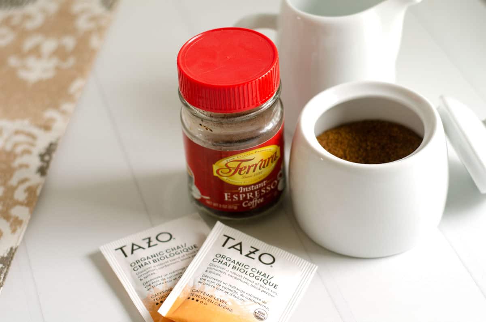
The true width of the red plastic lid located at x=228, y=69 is 55 mm.
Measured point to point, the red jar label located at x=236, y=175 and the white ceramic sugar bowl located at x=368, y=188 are 81 mm apart.
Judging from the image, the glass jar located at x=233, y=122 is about 108 mm long.
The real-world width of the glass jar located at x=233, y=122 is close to 57 mm.
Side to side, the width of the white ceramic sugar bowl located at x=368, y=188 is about 90 mm.
